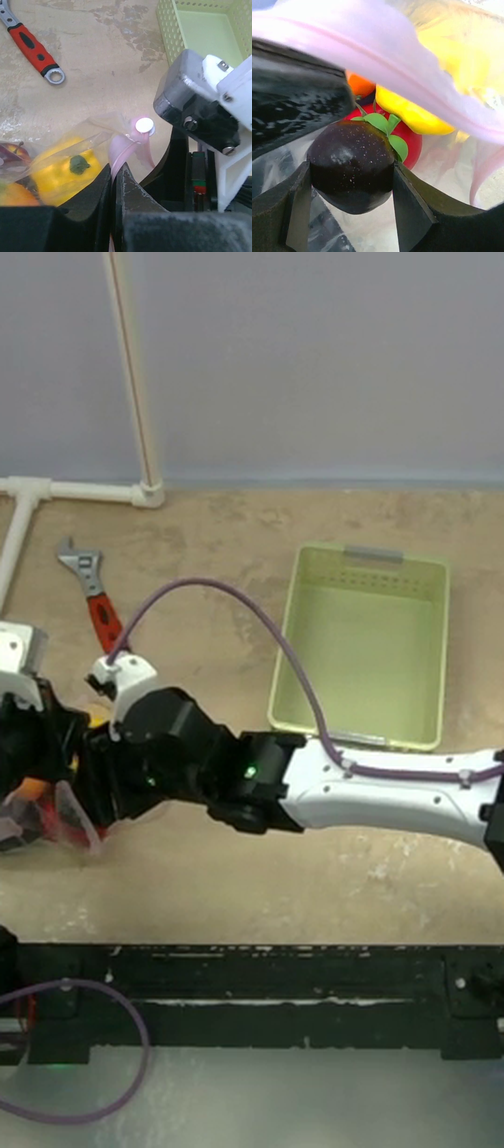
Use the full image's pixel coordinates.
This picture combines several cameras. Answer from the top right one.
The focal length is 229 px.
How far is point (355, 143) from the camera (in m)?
0.129
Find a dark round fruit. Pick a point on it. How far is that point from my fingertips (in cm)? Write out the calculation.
Where the fingertips would meet: pixel (353, 169), depth ~ 14.8 cm
Dark round fruit: pixel (351, 165), depth ~ 12.4 cm
Forward = object depth - fingertip depth = 12.4 - 14.8 = -2.4 cm
Right of the fingertips ~ -0.1 cm
Down from the fingertips ~ -0.6 cm
Distance = sqrt(forward**2 + right**2 + down**2) = sqrt((-2.4)**2 + (-0.1)**2 + (-0.6)**2) = 2.5 cm
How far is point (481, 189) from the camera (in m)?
0.232
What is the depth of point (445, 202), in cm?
8.0
